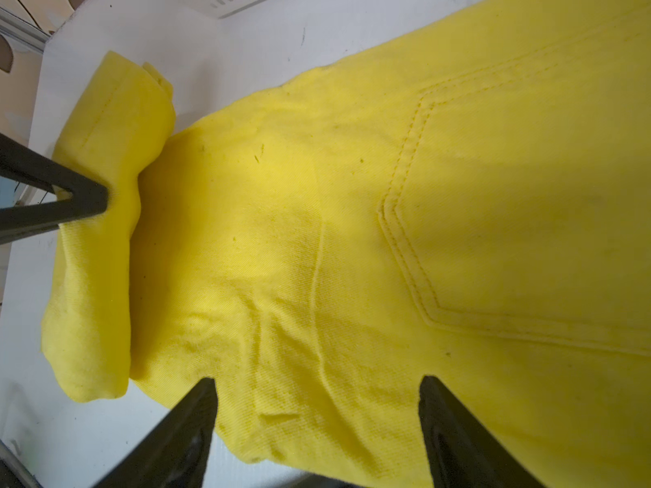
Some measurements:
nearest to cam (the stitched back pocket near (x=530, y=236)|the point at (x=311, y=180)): the stitched back pocket near (x=530, y=236)
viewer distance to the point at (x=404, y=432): 0.133 meters
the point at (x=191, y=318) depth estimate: 0.202 meters
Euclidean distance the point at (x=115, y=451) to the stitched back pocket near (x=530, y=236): 0.376 meters
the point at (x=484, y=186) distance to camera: 0.132 meters
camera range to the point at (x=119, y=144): 0.183 meters
